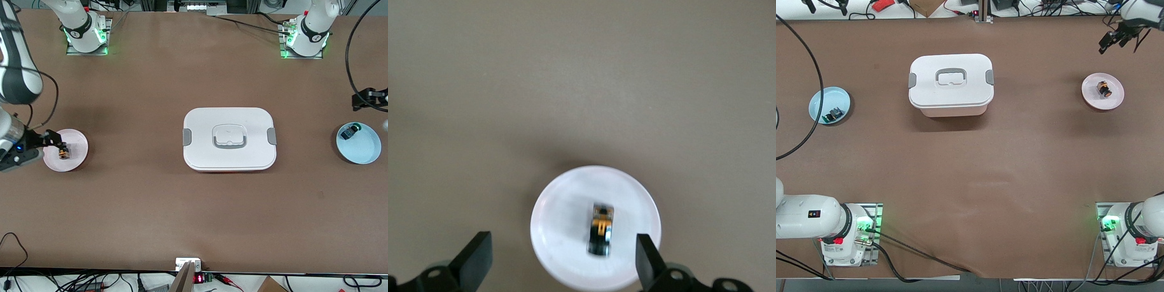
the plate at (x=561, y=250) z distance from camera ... 36.3 centimeters
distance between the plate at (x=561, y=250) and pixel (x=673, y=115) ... 25.4 centimeters
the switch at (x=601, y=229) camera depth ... 32.8 centimeters
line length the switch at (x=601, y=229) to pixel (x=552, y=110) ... 17.7 centimeters
